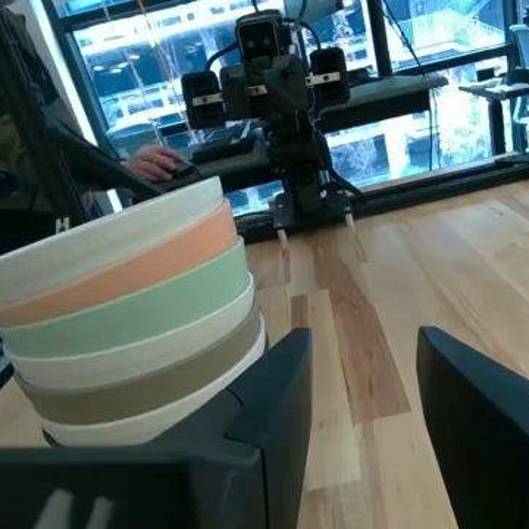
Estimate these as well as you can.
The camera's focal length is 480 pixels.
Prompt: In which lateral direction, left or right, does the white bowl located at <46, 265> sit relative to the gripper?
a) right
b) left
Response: b) left

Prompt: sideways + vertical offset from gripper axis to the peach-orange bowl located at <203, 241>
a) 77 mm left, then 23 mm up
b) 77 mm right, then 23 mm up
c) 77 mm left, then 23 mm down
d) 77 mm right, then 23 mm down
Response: c) 77 mm left, then 23 mm down

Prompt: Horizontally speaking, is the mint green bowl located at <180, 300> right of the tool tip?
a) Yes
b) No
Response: b) No

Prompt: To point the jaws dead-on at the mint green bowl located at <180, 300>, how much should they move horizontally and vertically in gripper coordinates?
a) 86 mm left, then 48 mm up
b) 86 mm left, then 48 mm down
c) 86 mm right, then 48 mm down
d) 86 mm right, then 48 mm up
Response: b) 86 mm left, then 48 mm down

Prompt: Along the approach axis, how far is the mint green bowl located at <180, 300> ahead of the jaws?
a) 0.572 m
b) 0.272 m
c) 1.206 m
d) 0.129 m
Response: d) 0.129 m

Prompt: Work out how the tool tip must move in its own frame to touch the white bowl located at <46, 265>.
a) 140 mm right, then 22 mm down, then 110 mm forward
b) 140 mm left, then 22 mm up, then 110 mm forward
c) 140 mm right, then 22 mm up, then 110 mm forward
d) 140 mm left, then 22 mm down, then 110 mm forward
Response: d) 140 mm left, then 22 mm down, then 110 mm forward

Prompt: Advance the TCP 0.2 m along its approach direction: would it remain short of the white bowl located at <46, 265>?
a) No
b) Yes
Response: a) No

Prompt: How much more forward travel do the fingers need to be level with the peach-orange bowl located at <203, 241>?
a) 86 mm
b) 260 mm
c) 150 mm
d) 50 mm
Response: c) 150 mm

